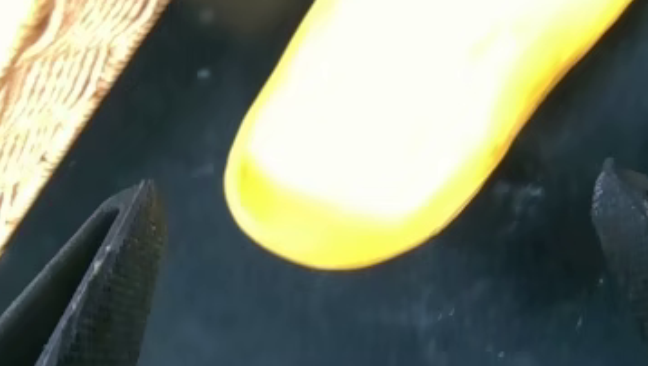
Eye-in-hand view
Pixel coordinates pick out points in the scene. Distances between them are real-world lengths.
straight-line distance the spot at pixel column 134, row 33 to the spot at pixel column 236, row 274 ... 8.5 centimetres.
straight-line distance the spot at pixel column 435, row 91 to the spot at pixel column 219, row 55 ... 8.1 centimetres.
distance from camera to the spot at pixel column 134, row 33 ... 17.3 centimetres.
